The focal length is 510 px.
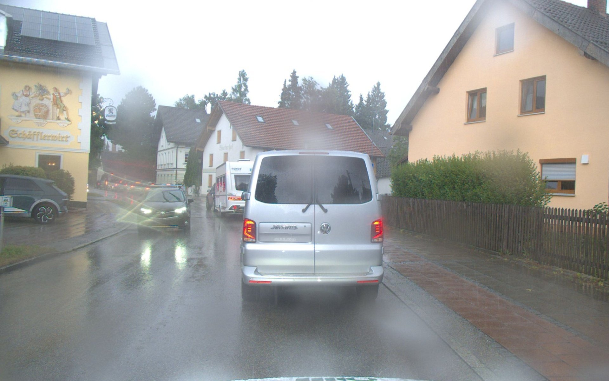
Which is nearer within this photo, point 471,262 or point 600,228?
point 600,228

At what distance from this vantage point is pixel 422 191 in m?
15.9

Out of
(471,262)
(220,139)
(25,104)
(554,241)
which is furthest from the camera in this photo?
(220,139)

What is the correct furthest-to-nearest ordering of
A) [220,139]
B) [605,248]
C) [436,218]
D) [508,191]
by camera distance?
1. [220,139]
2. [436,218]
3. [508,191]
4. [605,248]

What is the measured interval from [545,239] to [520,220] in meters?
1.06

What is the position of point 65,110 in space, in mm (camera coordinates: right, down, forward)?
(-12224, -3695, 25646)

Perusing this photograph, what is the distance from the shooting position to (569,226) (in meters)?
8.88

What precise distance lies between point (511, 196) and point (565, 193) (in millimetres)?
6522

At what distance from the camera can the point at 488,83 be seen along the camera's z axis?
1912 cm

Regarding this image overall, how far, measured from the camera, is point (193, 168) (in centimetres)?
6095

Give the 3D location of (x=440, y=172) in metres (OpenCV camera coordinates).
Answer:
(3.72, -0.39, 14.58)

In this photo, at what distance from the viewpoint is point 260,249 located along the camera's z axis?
6244 mm

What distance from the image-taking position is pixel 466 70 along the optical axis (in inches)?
795

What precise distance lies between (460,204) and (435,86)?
9811 millimetres

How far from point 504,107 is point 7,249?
713 inches

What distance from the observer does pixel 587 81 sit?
15552mm

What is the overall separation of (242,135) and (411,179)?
31.9 m

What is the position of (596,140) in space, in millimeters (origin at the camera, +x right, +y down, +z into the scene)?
(8531, -1335, 15238)

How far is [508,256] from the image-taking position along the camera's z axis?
421 inches

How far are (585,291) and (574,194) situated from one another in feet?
31.0

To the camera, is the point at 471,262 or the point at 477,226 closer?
the point at 471,262

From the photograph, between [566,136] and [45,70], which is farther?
[45,70]

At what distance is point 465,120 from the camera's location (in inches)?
794
